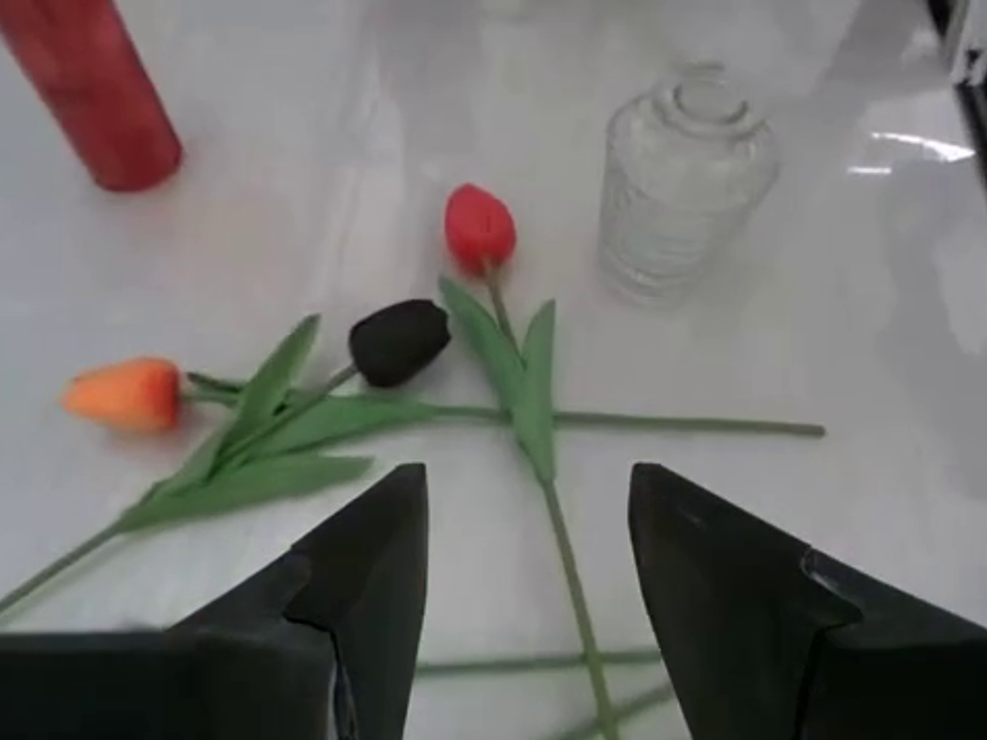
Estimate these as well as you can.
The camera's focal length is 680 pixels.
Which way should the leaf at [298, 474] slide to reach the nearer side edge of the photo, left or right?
left
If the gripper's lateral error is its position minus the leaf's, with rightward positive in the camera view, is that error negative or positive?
positive
